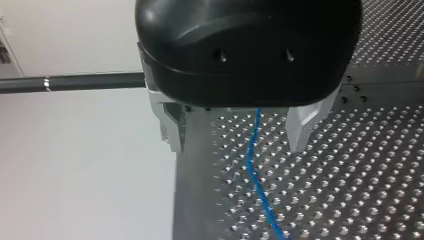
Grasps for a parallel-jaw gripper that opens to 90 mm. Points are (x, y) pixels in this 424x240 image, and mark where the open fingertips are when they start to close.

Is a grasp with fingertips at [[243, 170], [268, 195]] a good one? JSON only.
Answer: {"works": false, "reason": "slips"}

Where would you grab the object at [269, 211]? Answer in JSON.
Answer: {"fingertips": [[238, 159], [260, 160]]}

